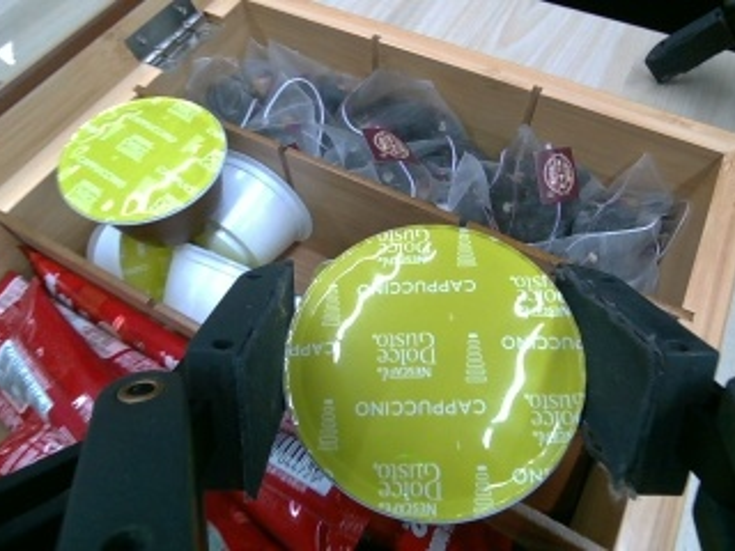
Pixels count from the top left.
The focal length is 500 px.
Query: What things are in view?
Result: A wooden box with dividers, coffee capsules, mesh tea bags, red packets and black gripper jaws are in view.
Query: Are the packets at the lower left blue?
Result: No, the packets at the lower left are red.
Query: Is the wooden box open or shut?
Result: The wooden box is open.
Query: Which has the larger distance to the camera, pixel (329, 361) or pixel (81, 315)?
Result: pixel (81, 315)
Query: how far away is pixel (125, 193) from the camera in this shot
Answer in m.
Result: 0.155 m
Query: camera to the green cappuccino capsule near (437, 373) distance pls
Answer in m.
Result: 0.077 m
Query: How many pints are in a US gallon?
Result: There are 8 US pints in a US gallon.
